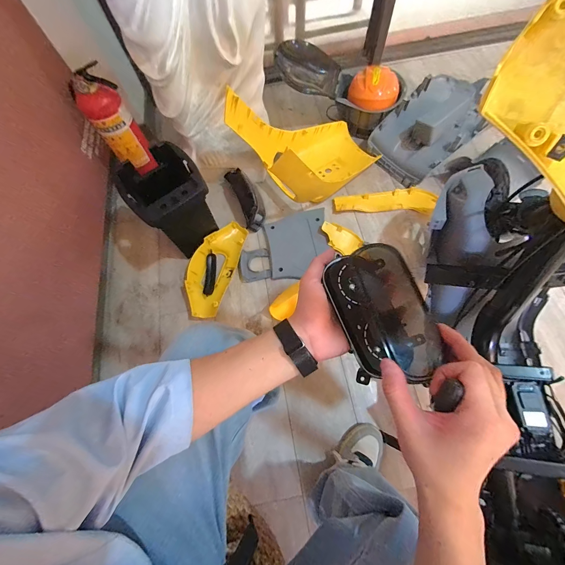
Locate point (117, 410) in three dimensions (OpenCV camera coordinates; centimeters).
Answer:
(-17.2, 13.4, 28.1)

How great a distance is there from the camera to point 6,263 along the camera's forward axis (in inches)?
24.22

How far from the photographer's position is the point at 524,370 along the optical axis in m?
0.60

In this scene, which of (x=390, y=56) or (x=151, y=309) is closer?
(x=151, y=309)

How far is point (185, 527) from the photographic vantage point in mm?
339

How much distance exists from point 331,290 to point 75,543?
328 mm

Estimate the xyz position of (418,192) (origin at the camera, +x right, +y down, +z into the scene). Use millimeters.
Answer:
(539, -355, 1063)

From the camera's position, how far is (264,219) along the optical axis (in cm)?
106.5

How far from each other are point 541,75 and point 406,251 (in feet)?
2.75

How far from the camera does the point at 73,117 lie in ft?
3.13

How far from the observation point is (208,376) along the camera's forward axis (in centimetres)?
30.3

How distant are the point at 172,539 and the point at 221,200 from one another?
3.578 feet

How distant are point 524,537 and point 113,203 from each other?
1.54m

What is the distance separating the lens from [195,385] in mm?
297

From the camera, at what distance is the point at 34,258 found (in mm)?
688

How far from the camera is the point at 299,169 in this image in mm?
784

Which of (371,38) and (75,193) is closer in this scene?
(75,193)

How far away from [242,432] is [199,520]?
0.11 m

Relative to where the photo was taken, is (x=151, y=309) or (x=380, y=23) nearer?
(x=151, y=309)

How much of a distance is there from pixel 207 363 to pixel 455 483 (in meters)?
0.26

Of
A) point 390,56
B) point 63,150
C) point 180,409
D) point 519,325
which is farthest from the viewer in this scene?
point 390,56

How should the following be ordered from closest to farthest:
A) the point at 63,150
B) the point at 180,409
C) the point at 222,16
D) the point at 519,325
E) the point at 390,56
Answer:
1. the point at 180,409
2. the point at 519,325
3. the point at 222,16
4. the point at 63,150
5. the point at 390,56

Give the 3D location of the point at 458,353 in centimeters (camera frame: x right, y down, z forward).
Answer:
(17.0, 6.8, 25.9)
